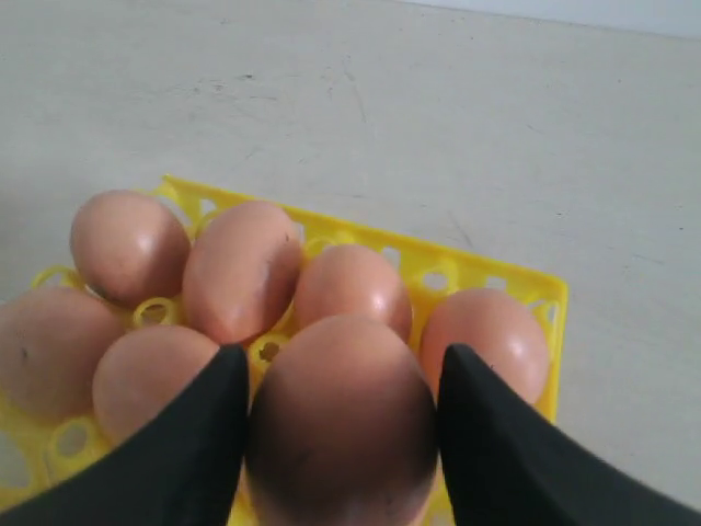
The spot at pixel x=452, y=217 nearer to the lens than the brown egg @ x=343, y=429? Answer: no
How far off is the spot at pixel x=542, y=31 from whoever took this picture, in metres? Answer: 0.394 metres
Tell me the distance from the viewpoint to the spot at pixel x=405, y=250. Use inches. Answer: 9.8 inches
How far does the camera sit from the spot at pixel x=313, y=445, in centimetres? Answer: 9.9 centimetres
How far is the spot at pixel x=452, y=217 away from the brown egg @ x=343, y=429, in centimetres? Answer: 20.4 centimetres
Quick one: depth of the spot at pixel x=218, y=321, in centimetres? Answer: 19.1 centimetres
